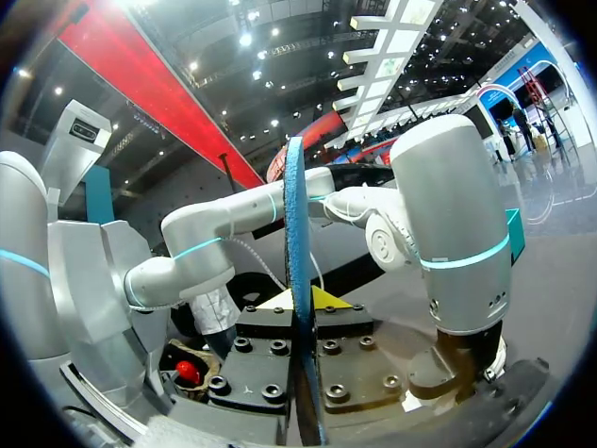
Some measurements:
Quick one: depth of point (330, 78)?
Maybe 563.8 centimetres.
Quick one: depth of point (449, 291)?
Maybe 12.1 centimetres.
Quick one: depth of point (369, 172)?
Maybe 263.8 centimetres.
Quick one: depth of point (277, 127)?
Maybe 704.1 centimetres.
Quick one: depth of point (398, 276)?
Maybe 84.8 centimetres.
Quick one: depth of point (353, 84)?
Maybe 587.6 centimetres.
